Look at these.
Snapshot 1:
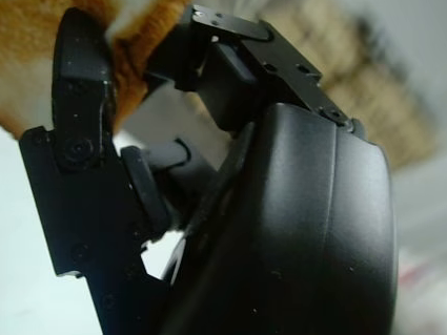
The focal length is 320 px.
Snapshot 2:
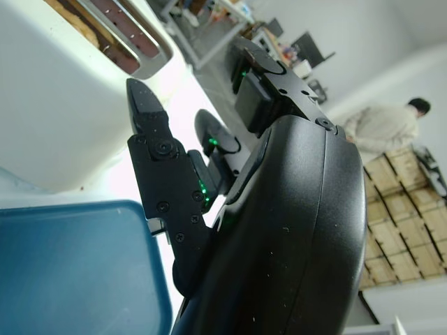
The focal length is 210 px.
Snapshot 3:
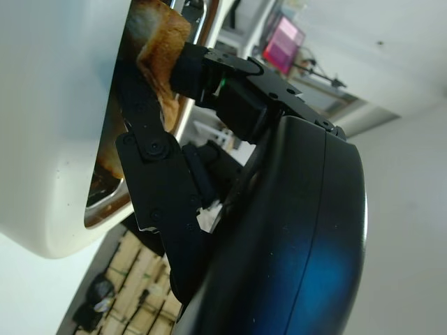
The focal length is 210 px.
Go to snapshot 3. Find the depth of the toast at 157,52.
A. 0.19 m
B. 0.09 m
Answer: B. 0.09 m
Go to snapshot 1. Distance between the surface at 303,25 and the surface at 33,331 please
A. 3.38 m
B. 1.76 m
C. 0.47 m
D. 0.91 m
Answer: A. 3.38 m
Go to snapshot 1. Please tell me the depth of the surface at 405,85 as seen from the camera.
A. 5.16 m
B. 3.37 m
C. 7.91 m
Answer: B. 3.37 m
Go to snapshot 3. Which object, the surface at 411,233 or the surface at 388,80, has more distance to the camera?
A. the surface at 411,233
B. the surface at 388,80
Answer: B. the surface at 388,80
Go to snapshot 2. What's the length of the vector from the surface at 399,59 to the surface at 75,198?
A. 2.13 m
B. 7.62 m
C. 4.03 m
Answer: C. 4.03 m
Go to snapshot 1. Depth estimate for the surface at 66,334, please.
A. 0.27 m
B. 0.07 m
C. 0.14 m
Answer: A. 0.27 m
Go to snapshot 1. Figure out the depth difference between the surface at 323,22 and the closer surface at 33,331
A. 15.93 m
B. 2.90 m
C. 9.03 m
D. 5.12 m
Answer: B. 2.90 m
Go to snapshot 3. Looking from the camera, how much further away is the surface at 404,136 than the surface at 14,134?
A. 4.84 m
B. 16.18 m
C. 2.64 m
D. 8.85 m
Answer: C. 2.64 m
